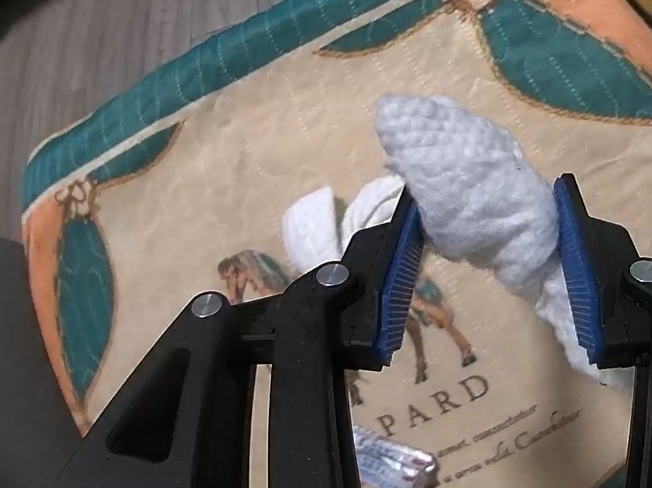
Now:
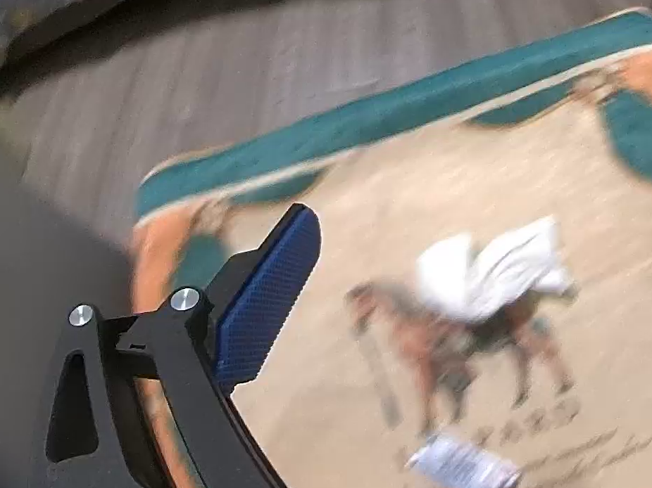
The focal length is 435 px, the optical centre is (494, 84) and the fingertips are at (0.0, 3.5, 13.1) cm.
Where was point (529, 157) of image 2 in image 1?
[397, 85]
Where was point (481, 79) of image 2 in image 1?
out of view
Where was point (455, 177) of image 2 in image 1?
[315, 118]
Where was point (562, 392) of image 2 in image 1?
[466, 366]
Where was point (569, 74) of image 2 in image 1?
out of view
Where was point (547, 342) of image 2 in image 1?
[440, 308]
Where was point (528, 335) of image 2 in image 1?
[417, 301]
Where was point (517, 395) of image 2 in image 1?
[416, 373]
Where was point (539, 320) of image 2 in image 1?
[427, 283]
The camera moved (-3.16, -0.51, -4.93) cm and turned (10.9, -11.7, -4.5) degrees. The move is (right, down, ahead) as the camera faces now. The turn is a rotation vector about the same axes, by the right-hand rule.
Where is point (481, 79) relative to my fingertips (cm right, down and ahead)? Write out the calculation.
Match in image 1: out of view, so can't triangulate
Depth ≈ 33.2 cm
Right of the camera = (x - centre x) · depth / focal length = (481 - 494) · 33.2 / 435 = -1.0 cm
Down from the camera = (y - centre y) · depth / focal length = (79 - 84) · 33.2 / 435 = -0.4 cm
From the fingertips = (right, down, depth) - fingertips = (-1.0, -0.4, 33.2) - (0.0, 3.5, 13.1) = (-1.0, -3.9, 20.1) cm
Is that point where the fingertips would close? no
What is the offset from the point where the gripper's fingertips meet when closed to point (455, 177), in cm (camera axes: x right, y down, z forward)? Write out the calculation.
Match in image 1: (315, 118)
Lens distortion: too large to triangulate
Depth ≈ 29.9 cm
Right of the camera = (x - centre x) · depth / focal length = (455 - 494) · 29.9 / 435 = -2.7 cm
Down from the camera = (y - centre y) · depth / focal length = (177 - 84) · 29.9 / 435 = 6.4 cm
From the fingertips = (right, down, depth) - fingertips = (-2.7, 6.4, 29.9) - (0.0, 3.5, 13.1) = (-2.7, 2.9, 16.8) cm
Is that point where the fingertips would close? no
